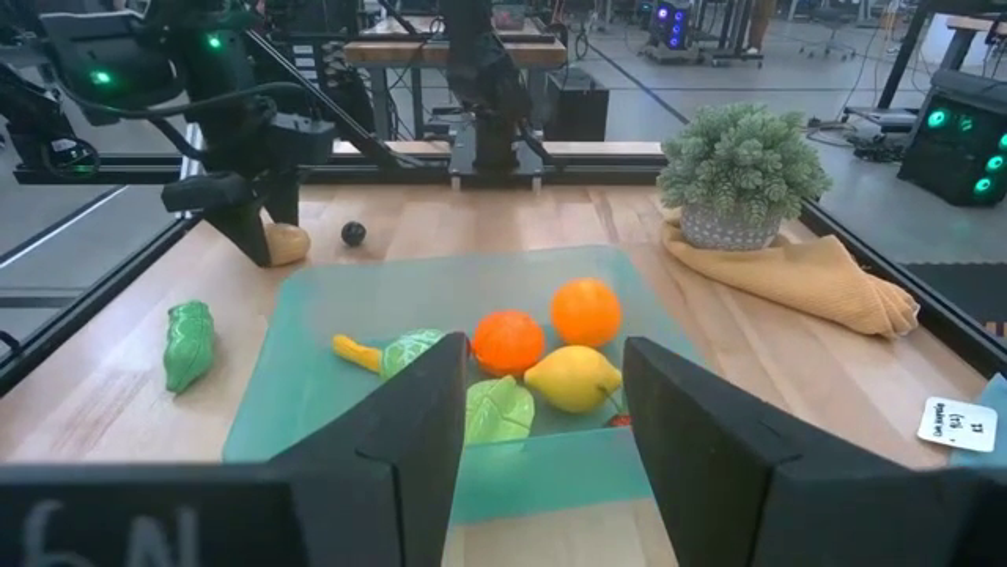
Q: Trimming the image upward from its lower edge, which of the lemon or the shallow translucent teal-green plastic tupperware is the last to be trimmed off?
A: the lemon
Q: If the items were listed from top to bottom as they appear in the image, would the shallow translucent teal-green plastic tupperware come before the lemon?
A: no
